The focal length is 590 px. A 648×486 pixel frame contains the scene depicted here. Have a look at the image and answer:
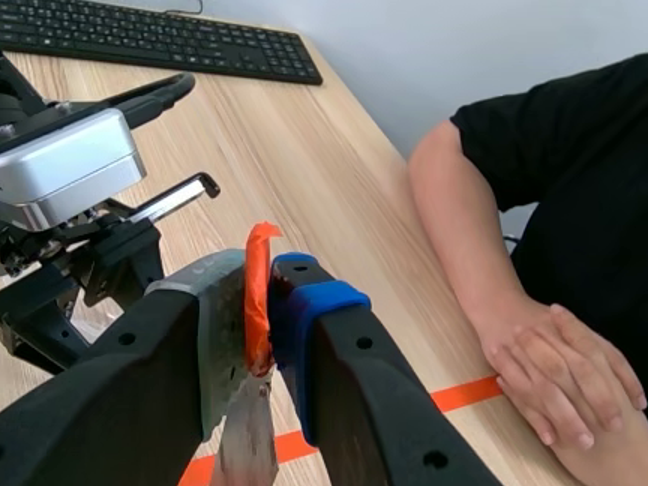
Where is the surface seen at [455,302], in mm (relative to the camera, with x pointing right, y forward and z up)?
(136, 610, -62)

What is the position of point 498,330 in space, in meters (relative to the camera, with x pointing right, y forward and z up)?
(0.161, 0.541, -0.081)

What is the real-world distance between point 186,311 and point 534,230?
0.606 meters

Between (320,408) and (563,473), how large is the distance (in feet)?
1.553

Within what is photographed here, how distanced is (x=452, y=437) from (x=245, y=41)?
82.8 cm

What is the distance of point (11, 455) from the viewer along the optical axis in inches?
2.44

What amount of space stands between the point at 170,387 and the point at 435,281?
54.7cm

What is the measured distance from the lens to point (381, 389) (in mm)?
79

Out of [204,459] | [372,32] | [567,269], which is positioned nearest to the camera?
[204,459]

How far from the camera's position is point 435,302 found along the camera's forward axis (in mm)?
598

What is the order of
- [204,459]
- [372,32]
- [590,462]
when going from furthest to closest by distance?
[372,32]
[590,462]
[204,459]

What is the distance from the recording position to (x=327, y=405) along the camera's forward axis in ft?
0.314

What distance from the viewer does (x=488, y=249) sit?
60.3cm

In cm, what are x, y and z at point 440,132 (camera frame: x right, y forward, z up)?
(13.8, 70.5, 13.1)

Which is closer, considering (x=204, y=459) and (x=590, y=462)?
(x=204, y=459)

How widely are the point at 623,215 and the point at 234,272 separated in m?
0.534

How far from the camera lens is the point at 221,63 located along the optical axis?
76.8cm

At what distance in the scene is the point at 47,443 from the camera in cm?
6.4

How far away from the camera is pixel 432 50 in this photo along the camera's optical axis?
896 millimetres

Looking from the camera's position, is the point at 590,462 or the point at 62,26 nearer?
the point at 590,462

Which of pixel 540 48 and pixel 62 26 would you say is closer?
pixel 62 26

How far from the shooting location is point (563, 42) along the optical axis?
32.71 inches

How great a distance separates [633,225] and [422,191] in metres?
0.225
